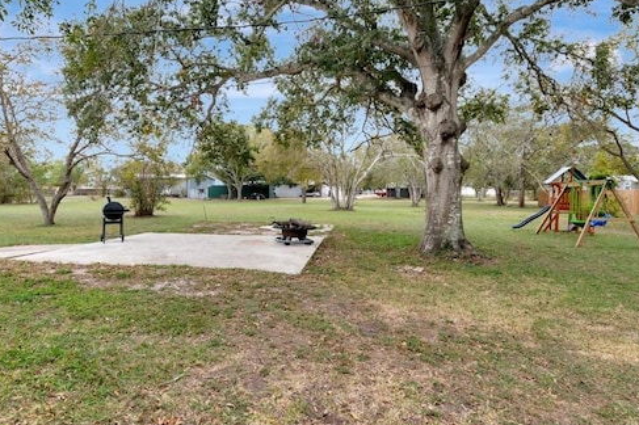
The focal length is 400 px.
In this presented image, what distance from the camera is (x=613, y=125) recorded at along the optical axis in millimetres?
16874

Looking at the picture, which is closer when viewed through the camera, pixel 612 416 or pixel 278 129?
pixel 612 416

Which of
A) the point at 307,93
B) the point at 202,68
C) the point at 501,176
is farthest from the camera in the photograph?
the point at 501,176

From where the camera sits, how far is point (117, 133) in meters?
13.6

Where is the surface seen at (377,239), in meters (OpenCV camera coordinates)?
(1.36, 0.64, 9.90)

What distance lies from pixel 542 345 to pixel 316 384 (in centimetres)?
207

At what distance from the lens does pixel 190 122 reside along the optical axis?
8.80 m

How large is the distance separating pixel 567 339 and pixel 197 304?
11.4ft

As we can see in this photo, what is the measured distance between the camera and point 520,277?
615cm

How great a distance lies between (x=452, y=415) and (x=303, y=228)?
5.98 m

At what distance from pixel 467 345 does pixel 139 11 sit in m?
7.09

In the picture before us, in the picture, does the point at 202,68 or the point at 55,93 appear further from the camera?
the point at 55,93

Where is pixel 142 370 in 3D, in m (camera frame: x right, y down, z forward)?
(-1.23, 1.09, 2.73)

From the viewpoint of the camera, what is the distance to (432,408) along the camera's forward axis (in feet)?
8.21

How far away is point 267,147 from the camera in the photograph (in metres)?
30.2

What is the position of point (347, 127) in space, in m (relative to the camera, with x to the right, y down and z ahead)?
(0.72, -2.31, 11.01)

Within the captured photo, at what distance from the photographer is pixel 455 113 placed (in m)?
7.45

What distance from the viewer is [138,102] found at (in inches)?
309

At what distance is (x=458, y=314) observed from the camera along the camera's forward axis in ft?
14.2

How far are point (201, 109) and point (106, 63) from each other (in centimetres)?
255

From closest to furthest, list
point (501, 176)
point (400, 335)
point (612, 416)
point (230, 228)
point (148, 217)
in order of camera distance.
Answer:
point (612, 416) < point (400, 335) < point (230, 228) < point (148, 217) < point (501, 176)

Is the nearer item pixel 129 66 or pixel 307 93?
pixel 129 66

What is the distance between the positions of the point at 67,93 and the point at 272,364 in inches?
287
